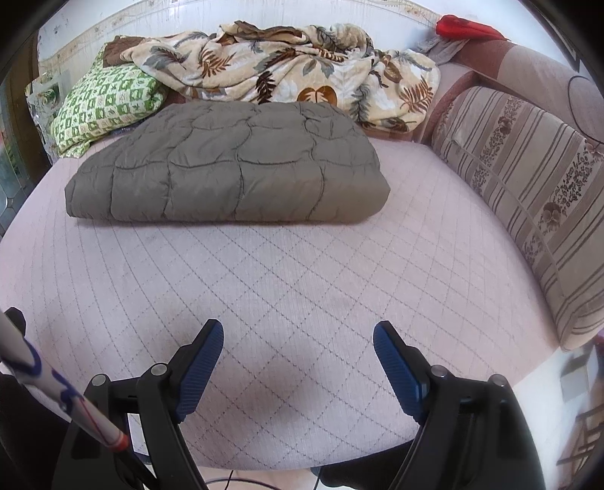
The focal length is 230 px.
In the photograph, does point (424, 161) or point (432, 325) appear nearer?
point (432, 325)

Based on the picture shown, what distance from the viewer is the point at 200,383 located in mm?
80

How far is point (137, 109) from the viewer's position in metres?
0.41

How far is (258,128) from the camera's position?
307 millimetres

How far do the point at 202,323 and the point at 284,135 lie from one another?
26.8cm

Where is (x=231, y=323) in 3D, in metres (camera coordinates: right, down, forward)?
(-0.069, 0.064, 0.224)

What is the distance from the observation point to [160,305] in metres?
0.22

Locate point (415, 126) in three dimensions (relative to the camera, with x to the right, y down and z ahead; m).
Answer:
(0.340, -0.392, 0.541)

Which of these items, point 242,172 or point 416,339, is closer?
point 416,339

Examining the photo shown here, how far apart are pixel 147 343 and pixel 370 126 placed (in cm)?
68.9

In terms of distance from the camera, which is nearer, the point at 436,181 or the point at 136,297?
the point at 136,297

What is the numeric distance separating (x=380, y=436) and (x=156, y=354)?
0.767 feet

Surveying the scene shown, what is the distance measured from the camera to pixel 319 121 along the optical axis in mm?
354

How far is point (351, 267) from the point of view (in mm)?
286

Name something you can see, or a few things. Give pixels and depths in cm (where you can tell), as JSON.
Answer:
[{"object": "grey-brown quilted garment", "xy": [230, 169], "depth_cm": 25.9}, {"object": "pink quilted bed", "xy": [302, 271], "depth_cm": 27.6}, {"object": "leaf-print blanket", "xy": [302, 68], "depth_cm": 48.0}, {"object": "striped cushion", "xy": [529, 188]}, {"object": "green checked pillow", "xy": [105, 101]}]

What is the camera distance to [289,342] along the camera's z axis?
0.715ft

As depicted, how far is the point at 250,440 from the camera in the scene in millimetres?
155

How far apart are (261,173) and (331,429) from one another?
28.3 centimetres
